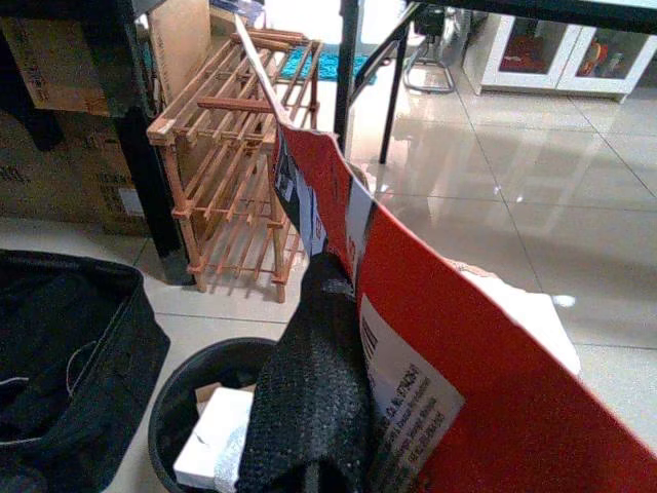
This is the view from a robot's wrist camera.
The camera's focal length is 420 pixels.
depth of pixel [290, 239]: 42.3 in
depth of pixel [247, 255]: 41.1 in
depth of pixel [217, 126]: 29.7 in
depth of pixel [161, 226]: 33.8 in
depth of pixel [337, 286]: 3.0 in
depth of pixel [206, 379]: 25.1 in
